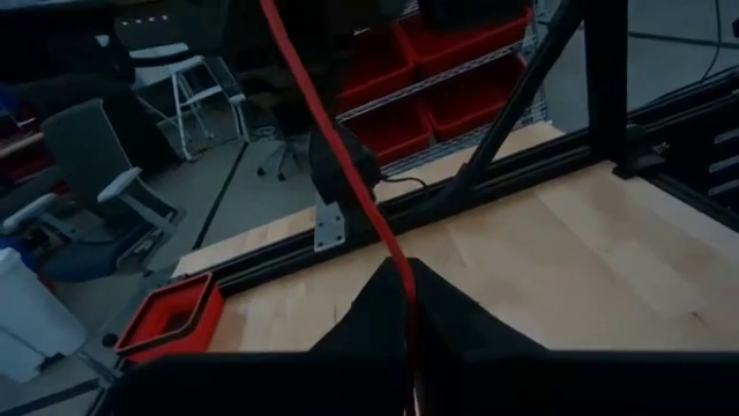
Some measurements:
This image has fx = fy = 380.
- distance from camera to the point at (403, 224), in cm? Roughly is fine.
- 54 centimeters
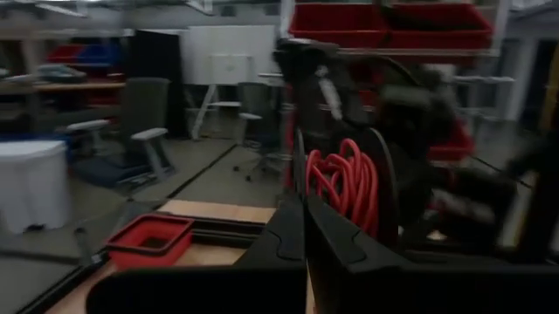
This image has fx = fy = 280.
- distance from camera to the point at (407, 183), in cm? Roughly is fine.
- 22 centimeters
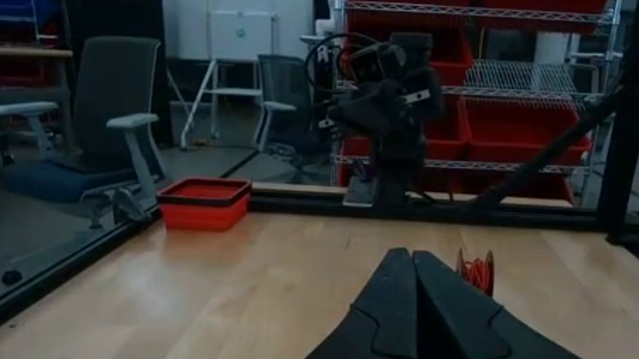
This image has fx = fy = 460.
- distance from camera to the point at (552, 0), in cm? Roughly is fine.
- 172 centimeters
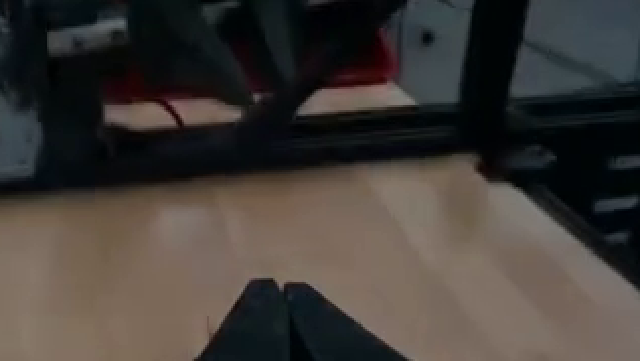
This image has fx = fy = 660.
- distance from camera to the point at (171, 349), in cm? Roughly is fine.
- 37 centimeters
